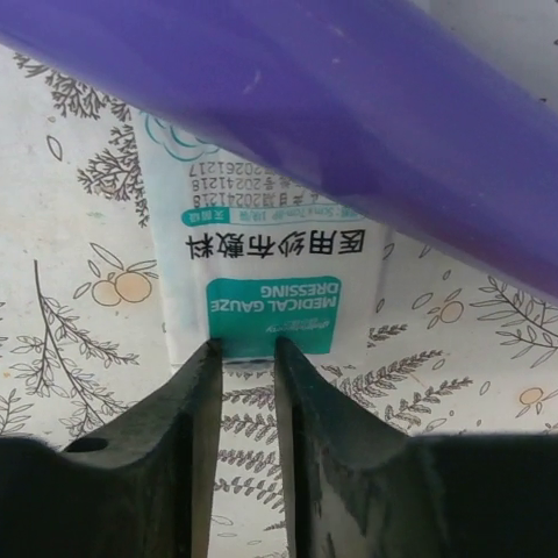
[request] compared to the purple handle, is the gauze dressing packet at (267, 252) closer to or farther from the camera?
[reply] Farther.
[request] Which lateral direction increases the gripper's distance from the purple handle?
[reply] Left.
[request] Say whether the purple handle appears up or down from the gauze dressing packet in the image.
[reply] Up.
